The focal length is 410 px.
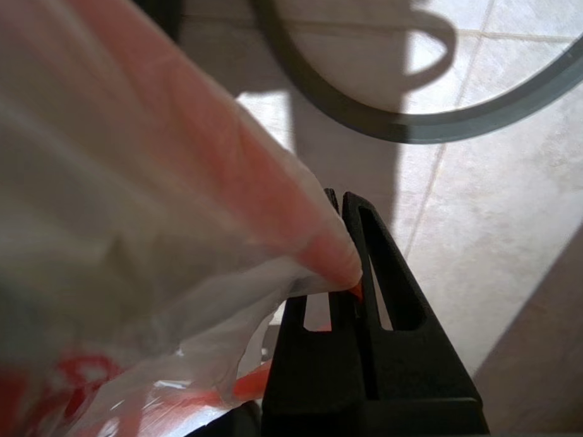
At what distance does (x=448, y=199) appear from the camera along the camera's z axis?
35.9 centimetres

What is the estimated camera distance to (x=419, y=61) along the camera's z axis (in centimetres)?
27.5

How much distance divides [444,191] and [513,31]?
134 mm

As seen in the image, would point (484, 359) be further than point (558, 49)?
Yes

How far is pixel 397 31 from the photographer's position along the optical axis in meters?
0.261

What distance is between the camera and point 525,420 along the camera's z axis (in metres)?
0.707

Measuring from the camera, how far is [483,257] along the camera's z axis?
412 millimetres

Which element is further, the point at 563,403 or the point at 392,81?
the point at 563,403

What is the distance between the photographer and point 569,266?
432 mm

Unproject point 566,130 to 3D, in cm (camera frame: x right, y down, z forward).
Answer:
(22.1, -7.1, 31.7)

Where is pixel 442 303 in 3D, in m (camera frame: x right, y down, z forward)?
(0.172, 0.097, 0.462)

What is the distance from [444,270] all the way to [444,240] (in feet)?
0.148

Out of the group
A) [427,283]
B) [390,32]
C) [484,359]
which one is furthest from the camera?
[484,359]

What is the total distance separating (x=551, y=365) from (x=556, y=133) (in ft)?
1.369

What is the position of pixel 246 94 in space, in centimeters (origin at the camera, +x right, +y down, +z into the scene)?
(-3.2, -8.7, 28.5)

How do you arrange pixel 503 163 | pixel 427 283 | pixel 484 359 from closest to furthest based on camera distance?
pixel 503 163, pixel 427 283, pixel 484 359

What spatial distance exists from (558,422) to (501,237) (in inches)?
21.92

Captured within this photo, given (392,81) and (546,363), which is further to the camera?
(546,363)

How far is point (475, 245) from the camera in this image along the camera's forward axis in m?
0.401

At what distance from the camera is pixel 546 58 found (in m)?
0.277

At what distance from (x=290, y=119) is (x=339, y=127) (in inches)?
1.49

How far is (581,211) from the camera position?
37.8cm

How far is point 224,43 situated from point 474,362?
520 mm
